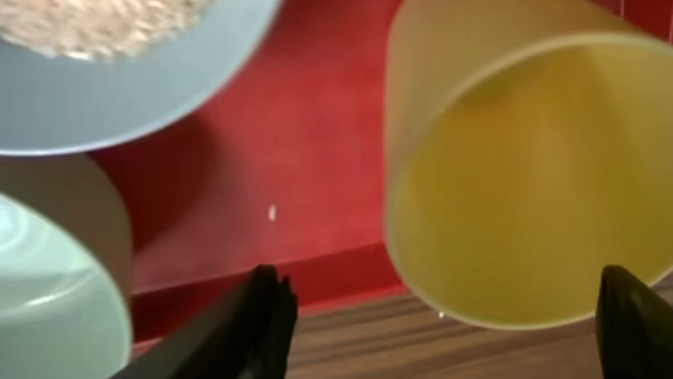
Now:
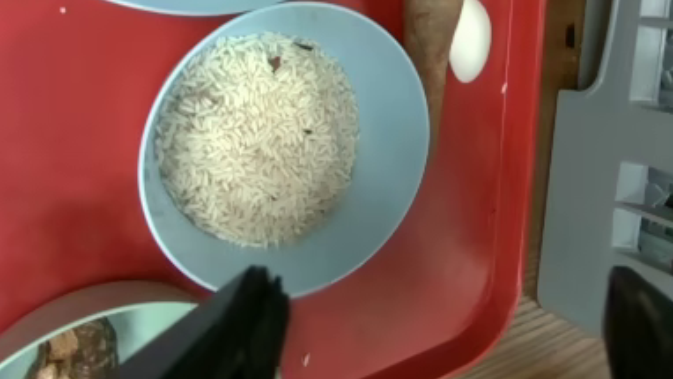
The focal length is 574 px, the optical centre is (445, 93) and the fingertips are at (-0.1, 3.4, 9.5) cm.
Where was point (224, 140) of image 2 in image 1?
out of view
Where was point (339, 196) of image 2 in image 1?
out of view
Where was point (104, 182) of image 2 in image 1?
out of view
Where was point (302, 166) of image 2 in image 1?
out of view
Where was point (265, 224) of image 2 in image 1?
[71, 22]
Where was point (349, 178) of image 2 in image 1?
out of view
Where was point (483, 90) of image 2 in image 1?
out of view
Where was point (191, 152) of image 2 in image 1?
out of view
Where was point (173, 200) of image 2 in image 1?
out of view
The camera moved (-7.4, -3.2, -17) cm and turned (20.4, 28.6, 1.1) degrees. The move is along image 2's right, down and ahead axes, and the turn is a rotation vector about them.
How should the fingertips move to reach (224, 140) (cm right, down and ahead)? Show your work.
Same point in image 1: out of view, so can't triangulate
Depth ~ 23.6 cm
Right of the camera = (x - centre x) * depth / focal length = (224 - 445) * 23.6 / 574 = -9.1 cm
Down from the camera = (y - centre y) * depth / focal length = (140 - 93) * 23.6 / 574 = 1.9 cm
Offset = (right, down, depth) - fingertips = (-9.1, 1.9, 23.6) - (-0.1, 3.4, 9.5) = (-9.0, -1.5, 14.1) cm
Between the fingers? no
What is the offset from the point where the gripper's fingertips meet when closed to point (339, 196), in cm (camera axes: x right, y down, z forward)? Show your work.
Same point in image 1: out of view, so can't triangulate
Depth ~ 27.4 cm
Right of the camera = (x - centre x) * depth / focal length = (339 - 445) * 27.4 / 574 = -5.1 cm
Down from the camera = (y - centre y) * depth / focal length = (196 - 93) * 27.4 / 574 = 4.9 cm
Offset = (right, down, depth) - fingertips = (-5.1, 4.9, 27.4) - (-0.1, 3.4, 9.5) = (-5.0, 1.5, 17.9) cm
Between the fingers? no
